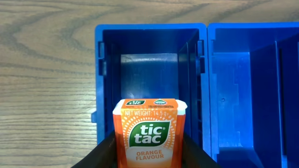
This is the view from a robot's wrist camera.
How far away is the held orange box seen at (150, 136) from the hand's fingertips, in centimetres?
2.3
